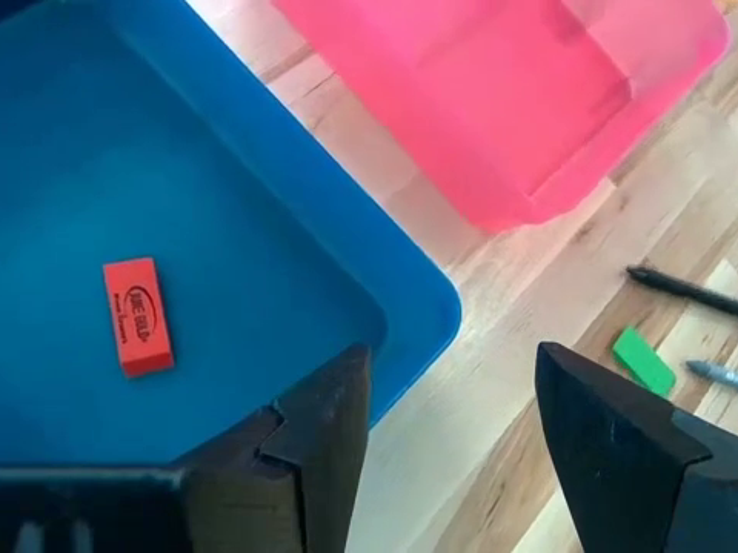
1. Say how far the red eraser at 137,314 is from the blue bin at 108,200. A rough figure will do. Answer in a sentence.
The actual distance between the red eraser at 137,314 and the blue bin at 108,200 is close to 6 centimeters.
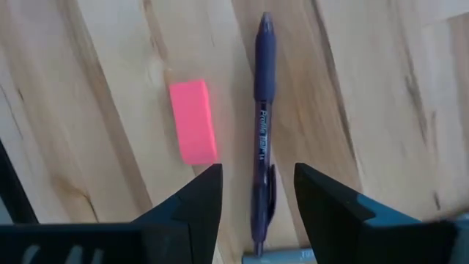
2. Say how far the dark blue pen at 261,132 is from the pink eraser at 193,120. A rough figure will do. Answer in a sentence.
The actual distance between the dark blue pen at 261,132 and the pink eraser at 193,120 is close to 4 centimeters.
